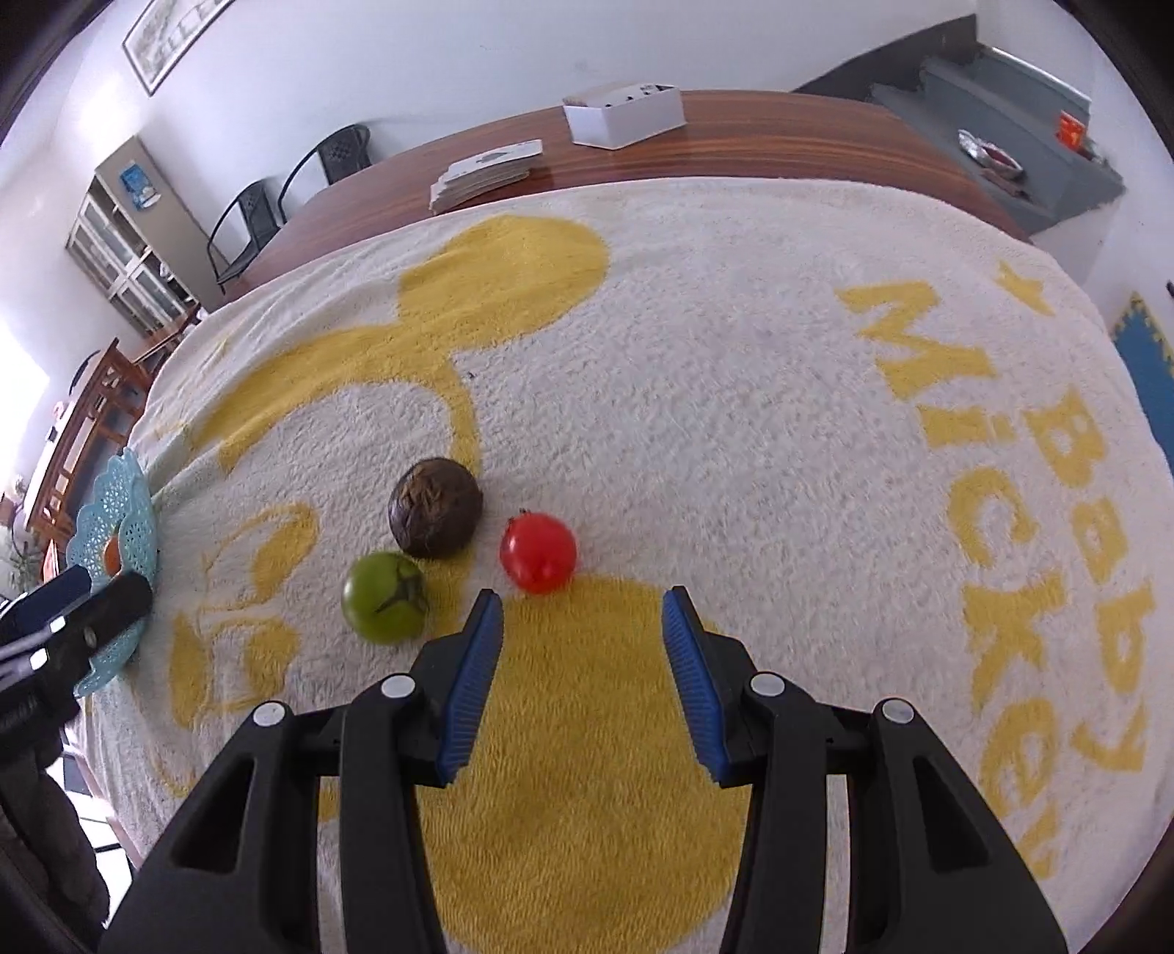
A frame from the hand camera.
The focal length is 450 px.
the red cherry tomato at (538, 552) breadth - 3 centimeters
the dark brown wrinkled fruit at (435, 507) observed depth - 16 centimeters
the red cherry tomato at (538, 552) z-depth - 14 centimeters
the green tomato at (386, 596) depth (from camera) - 14 centimeters
